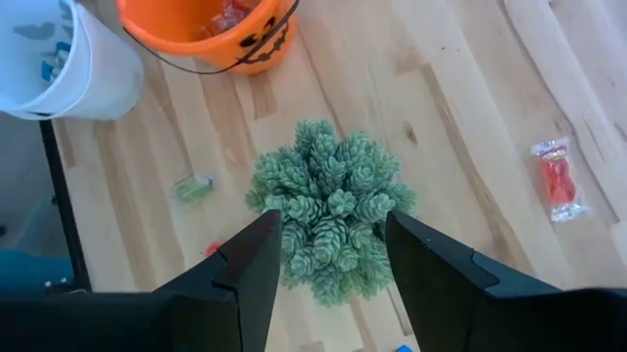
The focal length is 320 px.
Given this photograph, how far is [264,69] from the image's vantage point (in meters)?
0.37

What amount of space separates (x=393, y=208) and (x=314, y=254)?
0.07m

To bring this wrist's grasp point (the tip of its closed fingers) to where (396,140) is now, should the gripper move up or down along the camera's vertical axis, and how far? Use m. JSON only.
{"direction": "up", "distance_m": 0.056}

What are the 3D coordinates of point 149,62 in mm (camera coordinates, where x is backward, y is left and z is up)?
(-424, 217, 150)

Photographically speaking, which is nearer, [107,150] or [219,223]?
[219,223]

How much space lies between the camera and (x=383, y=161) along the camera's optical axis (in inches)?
10.06

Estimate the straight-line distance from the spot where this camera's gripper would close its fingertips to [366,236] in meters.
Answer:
0.13

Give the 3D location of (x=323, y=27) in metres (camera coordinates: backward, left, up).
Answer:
(-0.378, -0.015, 0.174)

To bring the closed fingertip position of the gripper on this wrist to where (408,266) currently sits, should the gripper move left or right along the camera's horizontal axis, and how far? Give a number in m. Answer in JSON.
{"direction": "right", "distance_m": 0.017}

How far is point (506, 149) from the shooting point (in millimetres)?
327

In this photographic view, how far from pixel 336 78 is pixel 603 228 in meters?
0.31

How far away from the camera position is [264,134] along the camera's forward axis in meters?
0.38

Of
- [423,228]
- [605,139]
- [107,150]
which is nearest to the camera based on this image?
[423,228]

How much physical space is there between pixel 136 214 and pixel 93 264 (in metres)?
0.09

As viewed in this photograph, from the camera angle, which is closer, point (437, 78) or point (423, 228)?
point (423, 228)

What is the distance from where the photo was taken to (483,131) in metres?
0.33

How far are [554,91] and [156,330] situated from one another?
0.41 m

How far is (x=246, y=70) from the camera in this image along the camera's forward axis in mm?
363

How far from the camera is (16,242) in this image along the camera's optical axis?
145.1 centimetres

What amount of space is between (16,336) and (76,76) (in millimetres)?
372

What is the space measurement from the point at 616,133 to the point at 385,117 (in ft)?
0.73

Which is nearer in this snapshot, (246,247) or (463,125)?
(246,247)

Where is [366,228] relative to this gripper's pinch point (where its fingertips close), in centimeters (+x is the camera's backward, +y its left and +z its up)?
(-12.1, -2.9, -2.0)

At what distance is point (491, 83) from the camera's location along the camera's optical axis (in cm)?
33.5

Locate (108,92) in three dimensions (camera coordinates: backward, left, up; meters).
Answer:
(-0.369, 0.237, 0.096)

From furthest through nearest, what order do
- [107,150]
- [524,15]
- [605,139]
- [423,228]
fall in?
[107,150]
[524,15]
[605,139]
[423,228]

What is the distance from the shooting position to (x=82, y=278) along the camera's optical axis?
0.42 metres
